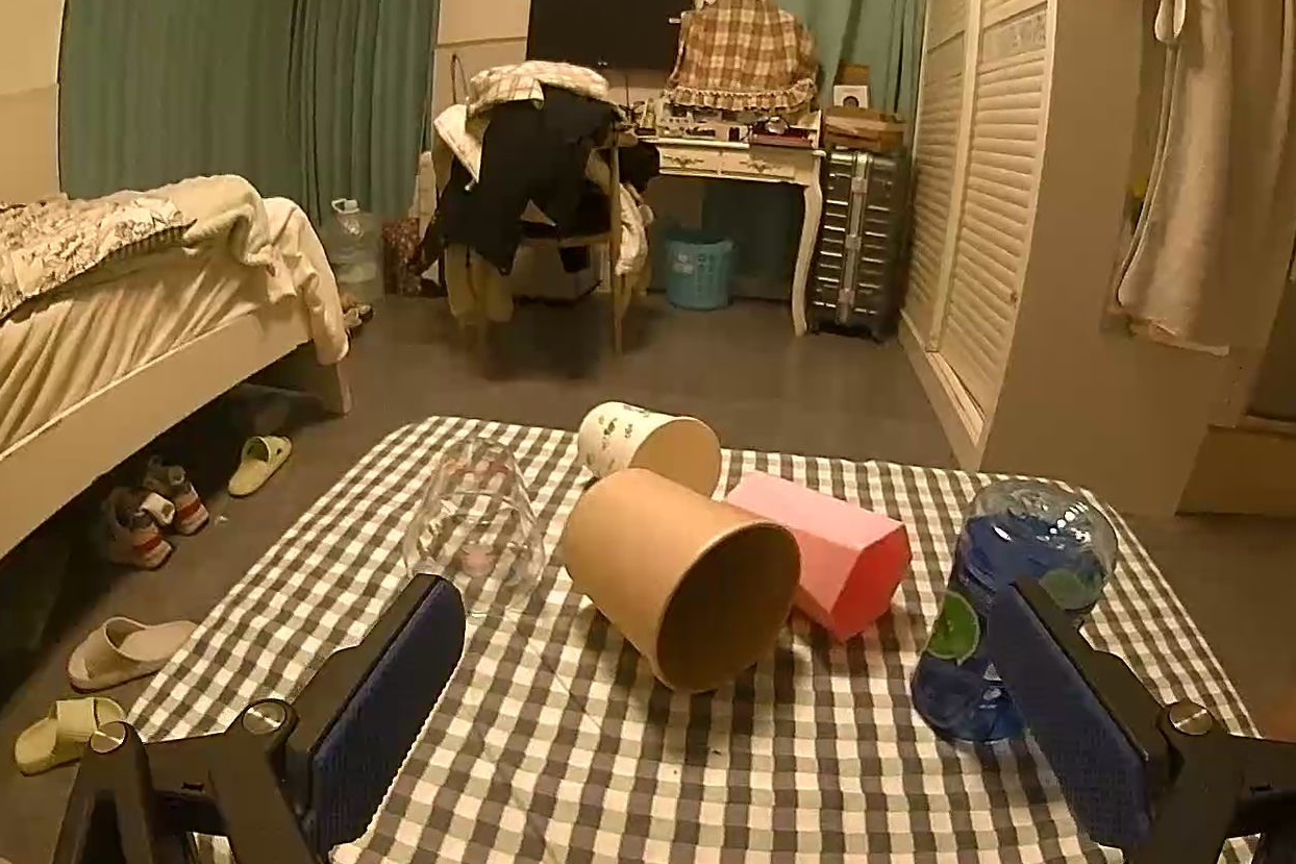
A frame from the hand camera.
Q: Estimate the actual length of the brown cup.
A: roughly 11.7 cm
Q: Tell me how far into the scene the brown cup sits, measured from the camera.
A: roughly 32.2 cm
